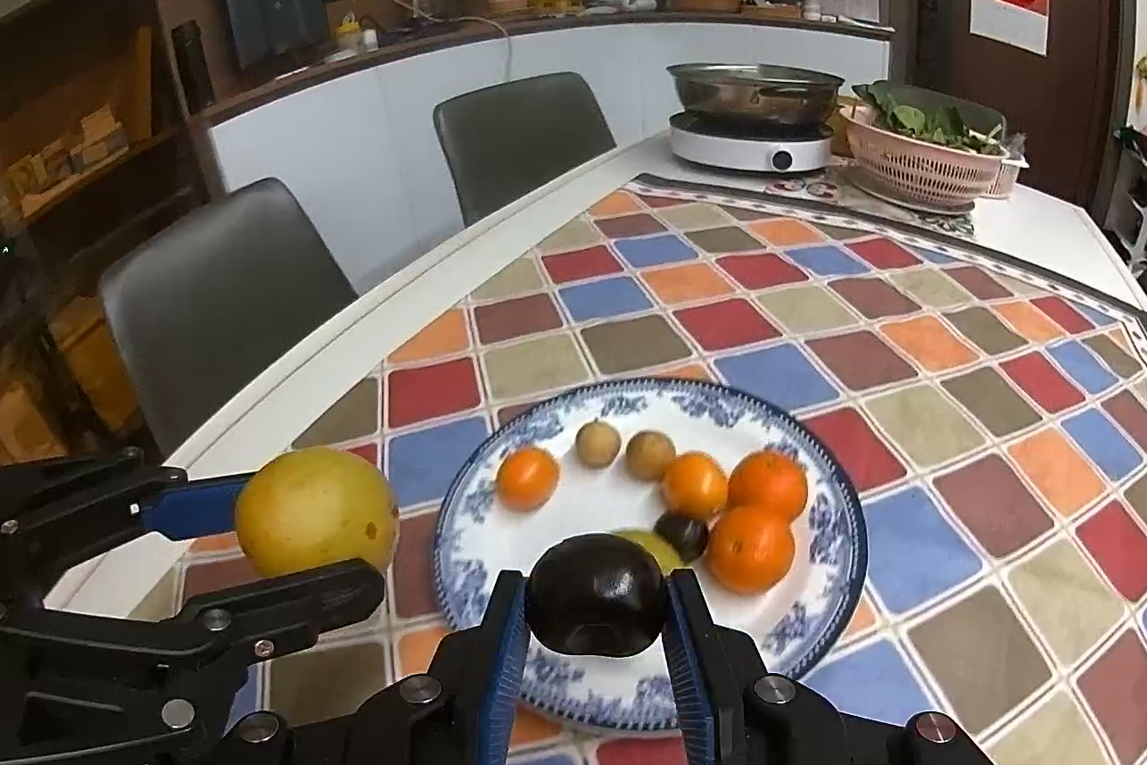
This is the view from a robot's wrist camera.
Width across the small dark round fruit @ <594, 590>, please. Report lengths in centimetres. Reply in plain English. Approximately 2.8 cm.
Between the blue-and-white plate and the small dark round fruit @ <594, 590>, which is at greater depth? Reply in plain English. It would be the blue-and-white plate.
